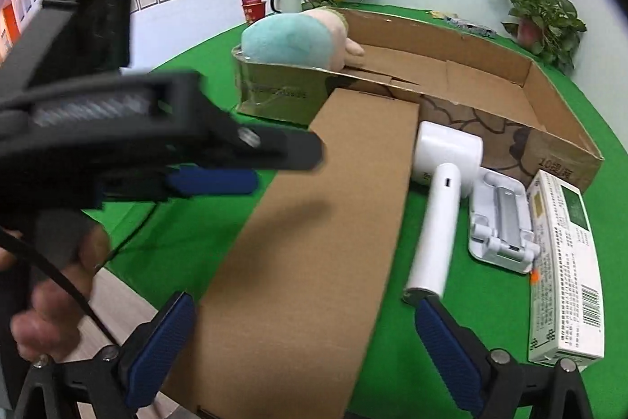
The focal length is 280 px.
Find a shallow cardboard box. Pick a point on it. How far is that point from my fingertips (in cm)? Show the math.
Where the fingertips would meet: at (307, 291), depth ≈ 12.9 cm
Shallow cardboard box: at (270, 364), depth ≈ 9.9 cm
Forward = object depth - fingertip depth = 9.9 - 12.9 = -3.0 cm
Right of the fingertips ≈ -1.5 cm
Down from the fingertips ≈ 2.3 cm
Straight-line distance = √(forward² + right² + down²) = √((-3.0)² + (-1.5)² + 2.3²) = 4.1 cm
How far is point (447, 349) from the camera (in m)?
0.078
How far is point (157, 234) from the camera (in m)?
0.215
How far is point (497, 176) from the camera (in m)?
0.210
